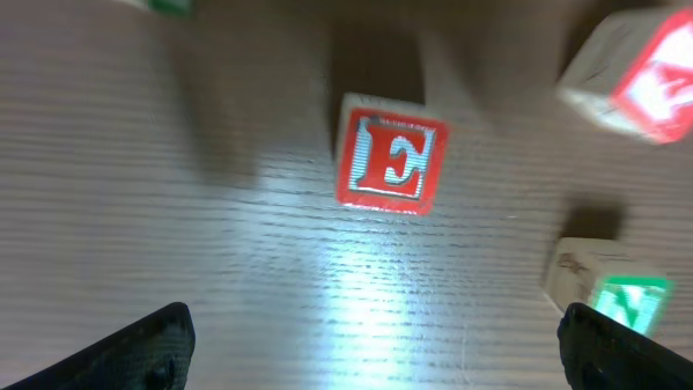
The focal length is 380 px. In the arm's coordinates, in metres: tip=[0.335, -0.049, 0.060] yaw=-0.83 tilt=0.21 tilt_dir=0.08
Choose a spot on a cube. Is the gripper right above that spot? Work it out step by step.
Cube: at (651, 72)
Spot straight below the gripper: (350, 224)
Gap right in the image ≈ 0.096 m
Gap up in the image ≈ 0.064 m
Image right, in the arm's axes = (cos(yaw), sin(yaw)) = (cos(-0.83), sin(-0.83)) = (0.675, -0.738)
Image up, in the arm's axes = (-sin(yaw), cos(yaw)) = (0.738, 0.675)
Move = gap right · image right + gap up · image up = 0.096 · (0.675, -0.738) + 0.064 · (0.738, 0.675) = (0.112, -0.028) m
Target = tip + move = (0.335, -0.049) + (0.112, -0.028) = (0.447, -0.077) m
Length of the move = √(0.112² + (-0.028)²) = 0.115 m
Lined up (within 0.02 m)? 0.115 ≥ 0.02, so no
